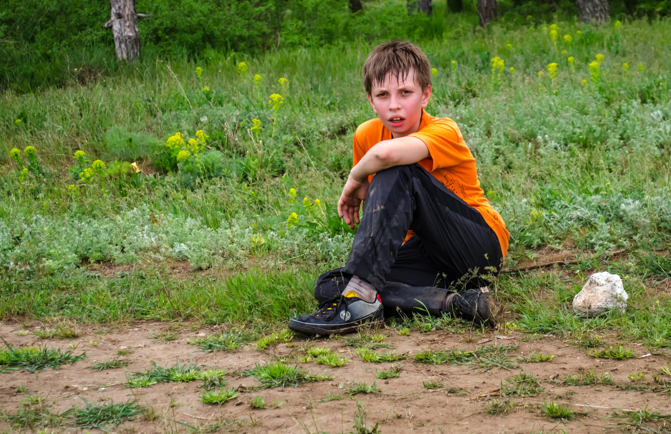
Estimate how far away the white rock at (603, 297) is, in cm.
301.4
